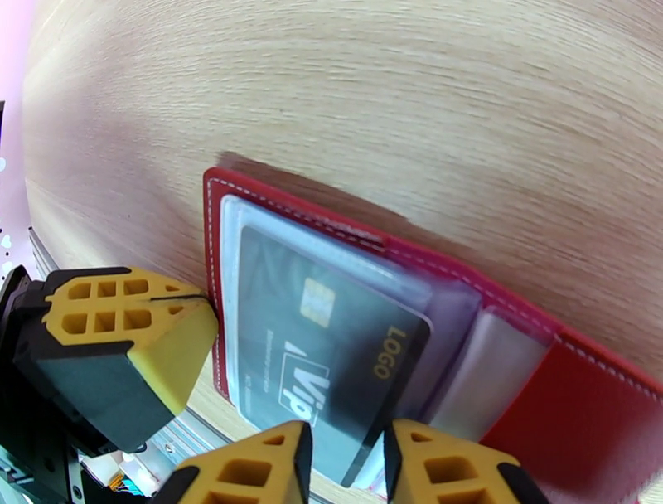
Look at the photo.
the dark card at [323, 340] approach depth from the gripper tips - 1.1 centimeters.
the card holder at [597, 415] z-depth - 6.0 centimeters.
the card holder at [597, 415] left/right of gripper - Right.
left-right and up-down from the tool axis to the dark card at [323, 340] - 0.8 centimeters left; 2.7 centimeters up.
